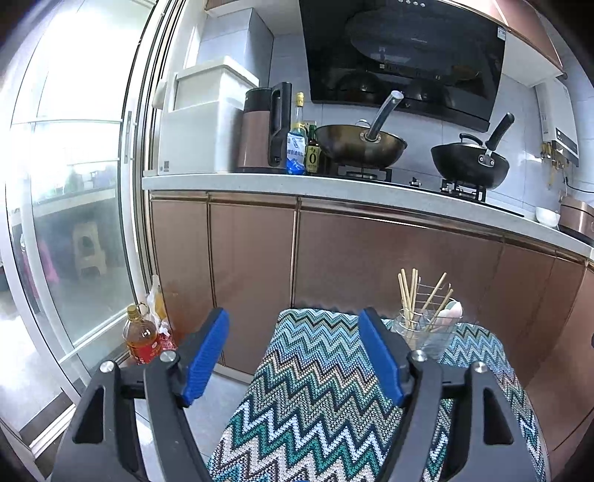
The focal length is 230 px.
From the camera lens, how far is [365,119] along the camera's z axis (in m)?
0.903

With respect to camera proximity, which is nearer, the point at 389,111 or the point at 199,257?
the point at 389,111

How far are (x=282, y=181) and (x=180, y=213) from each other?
345 millimetres

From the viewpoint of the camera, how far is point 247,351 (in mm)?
737

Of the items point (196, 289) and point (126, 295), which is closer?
point (196, 289)

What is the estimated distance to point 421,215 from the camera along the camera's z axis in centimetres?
46.0

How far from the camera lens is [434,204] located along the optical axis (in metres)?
0.439

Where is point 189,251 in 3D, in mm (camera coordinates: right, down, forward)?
(-331, 7, 668)

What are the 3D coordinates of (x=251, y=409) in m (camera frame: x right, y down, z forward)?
(-0.068, 0.256, 0.295)

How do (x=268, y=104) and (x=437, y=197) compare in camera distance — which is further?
(x=268, y=104)

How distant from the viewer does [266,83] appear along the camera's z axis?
0.931 metres

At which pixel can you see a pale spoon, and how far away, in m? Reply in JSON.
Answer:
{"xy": [451, 312], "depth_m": 0.342}

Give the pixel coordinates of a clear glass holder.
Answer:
(427,334)

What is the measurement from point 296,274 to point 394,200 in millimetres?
306

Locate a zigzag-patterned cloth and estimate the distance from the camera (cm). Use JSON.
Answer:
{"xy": [316, 400], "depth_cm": 32.1}

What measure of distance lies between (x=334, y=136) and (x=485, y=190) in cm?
62.9

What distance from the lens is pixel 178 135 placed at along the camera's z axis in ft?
1.841

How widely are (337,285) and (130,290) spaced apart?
876 mm

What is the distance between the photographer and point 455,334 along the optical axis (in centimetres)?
45.3

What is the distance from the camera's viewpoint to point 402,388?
0.063 m
